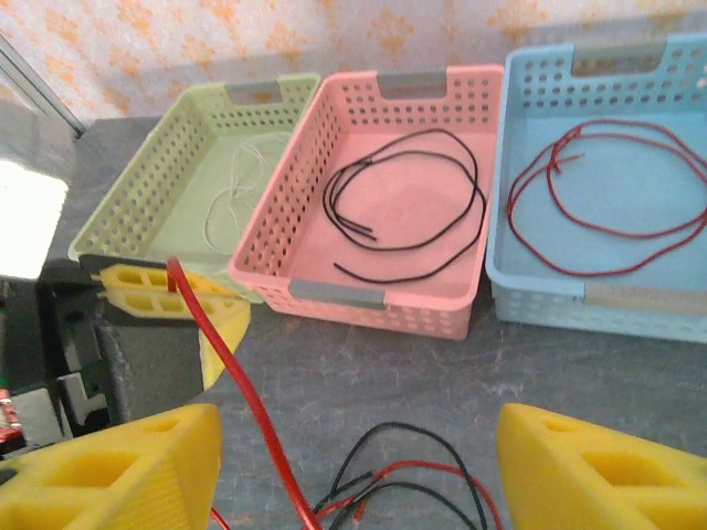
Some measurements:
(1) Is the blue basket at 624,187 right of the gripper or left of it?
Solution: Right.
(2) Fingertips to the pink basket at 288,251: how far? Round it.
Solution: About 37 centimeters.
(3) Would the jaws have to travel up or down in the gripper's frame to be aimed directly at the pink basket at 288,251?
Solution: Down.
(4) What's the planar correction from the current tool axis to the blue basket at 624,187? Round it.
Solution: Right: 26 centimeters; down: 5 centimeters.
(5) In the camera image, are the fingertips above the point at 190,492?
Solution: Yes.
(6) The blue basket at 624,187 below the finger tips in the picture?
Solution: No.
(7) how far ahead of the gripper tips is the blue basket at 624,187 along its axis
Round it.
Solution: About 34 centimeters.
